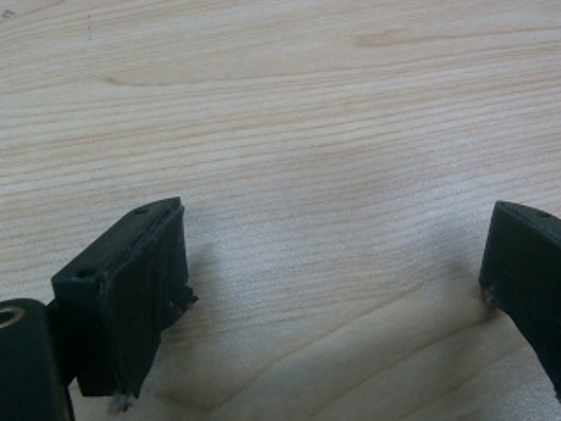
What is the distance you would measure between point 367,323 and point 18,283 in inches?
4.20

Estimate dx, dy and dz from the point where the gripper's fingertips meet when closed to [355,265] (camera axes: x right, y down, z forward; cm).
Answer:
(0.7, 1.1, 0.6)

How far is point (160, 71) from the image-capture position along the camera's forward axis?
0.475 feet

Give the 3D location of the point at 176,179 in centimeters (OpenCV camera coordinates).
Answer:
(-3.5, -1.0, 12.9)

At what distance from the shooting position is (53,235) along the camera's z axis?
12.4 centimetres

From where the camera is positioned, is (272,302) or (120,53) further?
(120,53)

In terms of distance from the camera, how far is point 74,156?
134 mm

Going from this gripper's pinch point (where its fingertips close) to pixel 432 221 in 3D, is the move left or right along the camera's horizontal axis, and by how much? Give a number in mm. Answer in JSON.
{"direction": "right", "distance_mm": 33}

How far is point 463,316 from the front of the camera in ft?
0.365

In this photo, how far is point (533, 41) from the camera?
0.140 m

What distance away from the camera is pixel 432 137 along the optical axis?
5.15 inches

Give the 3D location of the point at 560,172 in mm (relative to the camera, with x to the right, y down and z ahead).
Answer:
(96, -13, 125)

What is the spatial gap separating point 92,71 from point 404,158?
0.121 metres

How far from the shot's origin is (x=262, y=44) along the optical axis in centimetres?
14.6

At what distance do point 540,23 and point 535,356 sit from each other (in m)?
0.125

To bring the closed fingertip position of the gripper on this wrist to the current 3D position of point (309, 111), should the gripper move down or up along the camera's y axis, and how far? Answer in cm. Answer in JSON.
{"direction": "up", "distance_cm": 4.2}

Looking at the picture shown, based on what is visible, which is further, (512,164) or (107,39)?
(107,39)

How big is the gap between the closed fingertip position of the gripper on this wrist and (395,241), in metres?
0.022

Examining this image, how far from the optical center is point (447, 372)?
106 mm

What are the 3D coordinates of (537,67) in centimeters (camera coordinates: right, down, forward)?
(9.6, -5.4, 13.6)

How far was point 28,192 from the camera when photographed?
0.130m

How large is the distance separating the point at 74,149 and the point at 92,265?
0.277 ft

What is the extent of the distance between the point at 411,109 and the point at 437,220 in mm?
41

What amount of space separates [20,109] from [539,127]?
0.188m
